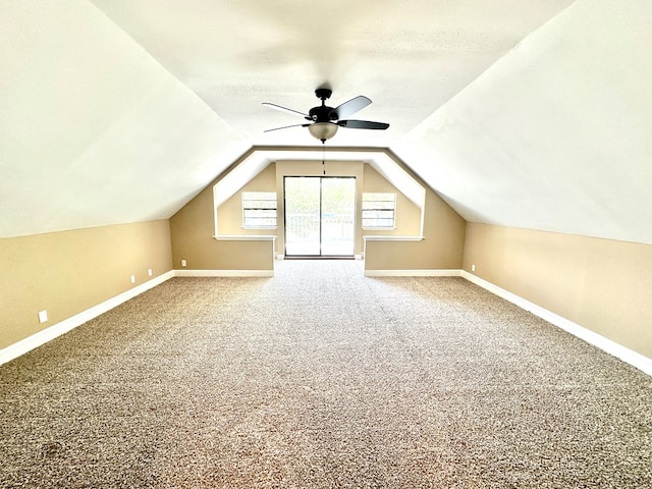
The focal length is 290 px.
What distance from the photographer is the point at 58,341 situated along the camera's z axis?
3.05 metres

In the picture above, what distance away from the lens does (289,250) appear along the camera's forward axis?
8305 mm

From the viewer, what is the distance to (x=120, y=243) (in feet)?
14.0

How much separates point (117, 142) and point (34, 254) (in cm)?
148

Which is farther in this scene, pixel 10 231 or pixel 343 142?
pixel 343 142

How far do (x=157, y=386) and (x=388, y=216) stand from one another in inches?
270

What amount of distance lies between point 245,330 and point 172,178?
247 cm

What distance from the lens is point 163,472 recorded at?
1571mm

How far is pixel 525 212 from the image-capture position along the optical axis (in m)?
3.80

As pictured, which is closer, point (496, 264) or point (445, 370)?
point (445, 370)

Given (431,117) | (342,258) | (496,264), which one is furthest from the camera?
(342,258)

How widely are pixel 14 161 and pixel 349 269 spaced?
5.29m

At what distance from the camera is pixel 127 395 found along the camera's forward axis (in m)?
2.20

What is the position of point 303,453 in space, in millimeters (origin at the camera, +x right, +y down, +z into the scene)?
(-134, 1221, 1701)

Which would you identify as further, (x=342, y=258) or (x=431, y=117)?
(x=342, y=258)

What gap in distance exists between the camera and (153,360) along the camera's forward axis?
2711 mm

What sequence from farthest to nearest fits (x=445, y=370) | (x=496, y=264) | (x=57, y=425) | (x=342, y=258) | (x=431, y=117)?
(x=342, y=258)
(x=496, y=264)
(x=431, y=117)
(x=445, y=370)
(x=57, y=425)

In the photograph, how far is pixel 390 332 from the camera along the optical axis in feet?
11.0

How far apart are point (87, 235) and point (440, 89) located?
4.40 metres

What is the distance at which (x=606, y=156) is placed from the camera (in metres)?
2.20

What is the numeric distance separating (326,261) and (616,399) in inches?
221

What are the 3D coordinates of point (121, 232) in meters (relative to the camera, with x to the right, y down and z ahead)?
(-3.00, -0.17, 4.28)

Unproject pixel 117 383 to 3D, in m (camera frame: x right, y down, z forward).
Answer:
(-1.68, 1.12, 2.35)
